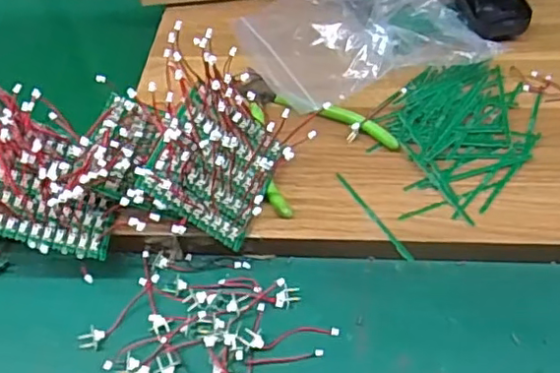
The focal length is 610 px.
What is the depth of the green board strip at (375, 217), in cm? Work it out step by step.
Opposite edges: (338, 173), (411, 261)
Real size ≈ 8.0 cm
Apparent size = √((411 − 338)² + (261 − 173)²) = 114 px
Distance = focal length × real size ÷ apparent size = 610 × 8.0 ÷ 114 = 42.8 cm
